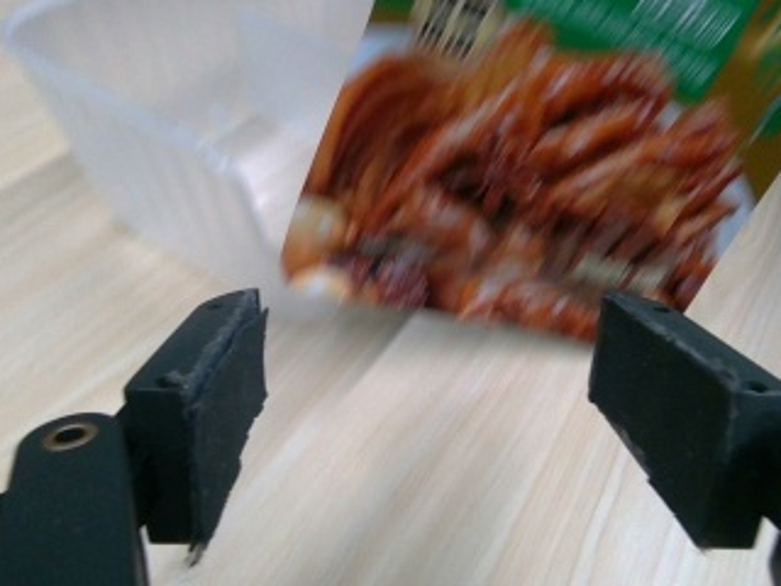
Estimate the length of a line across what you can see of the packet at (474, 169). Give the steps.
True size: about 15.1 cm
Endpoints: (311, 169), (779, 169)
Size in pixels = 779 - 311 = 468 px
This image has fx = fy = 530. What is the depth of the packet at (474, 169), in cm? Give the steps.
Distance from the camera = focal length * true size / size in pixels = 530 * 15.1 / 468 = 17.1 cm
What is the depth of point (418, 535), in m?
0.175
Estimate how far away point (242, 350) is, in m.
0.085
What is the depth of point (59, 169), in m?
0.275
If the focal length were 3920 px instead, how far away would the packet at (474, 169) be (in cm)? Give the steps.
Distance from the camera = focal length * true size / size in pixels = 3920 * 15.1 / 468 = 126.5 cm
